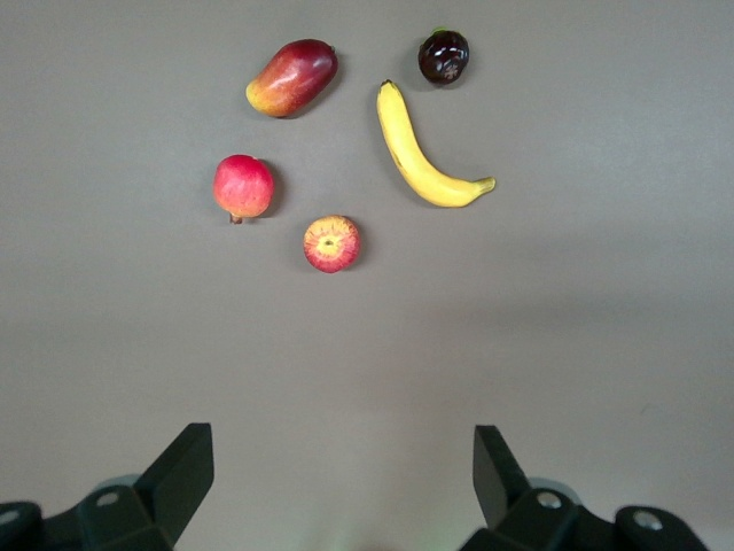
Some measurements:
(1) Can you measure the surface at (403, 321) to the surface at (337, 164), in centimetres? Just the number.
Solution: 23.6
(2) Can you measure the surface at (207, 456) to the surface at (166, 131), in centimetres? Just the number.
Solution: 57.5
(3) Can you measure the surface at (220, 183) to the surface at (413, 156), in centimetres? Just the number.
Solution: 24.0
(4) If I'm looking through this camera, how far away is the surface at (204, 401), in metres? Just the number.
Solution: 0.680
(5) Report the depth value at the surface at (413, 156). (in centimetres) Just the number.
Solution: 55.3
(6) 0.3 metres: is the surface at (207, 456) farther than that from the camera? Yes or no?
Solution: No
